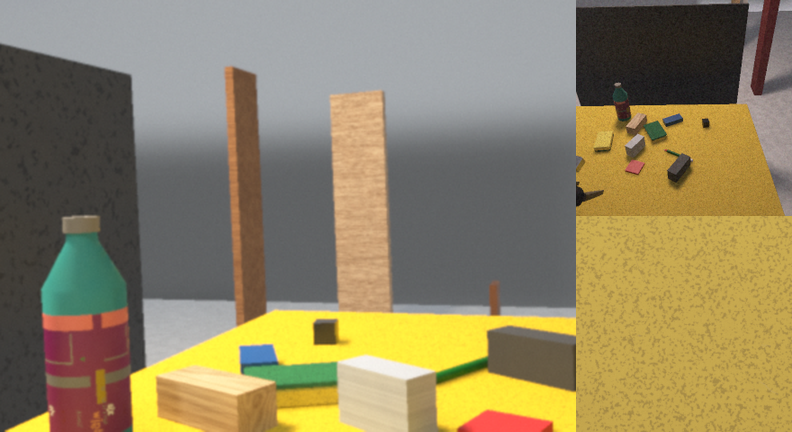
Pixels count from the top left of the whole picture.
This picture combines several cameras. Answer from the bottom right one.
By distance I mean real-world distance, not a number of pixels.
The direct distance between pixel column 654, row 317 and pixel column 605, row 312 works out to 1.1 inches.
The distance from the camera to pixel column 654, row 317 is 9.1 inches.
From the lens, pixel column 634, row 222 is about 9.8 inches away.
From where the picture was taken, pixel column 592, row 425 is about 8.6 inches away.
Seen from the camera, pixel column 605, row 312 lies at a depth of 9.2 inches.
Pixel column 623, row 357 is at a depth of 8.9 inches.
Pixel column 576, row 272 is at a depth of 9.5 inches.
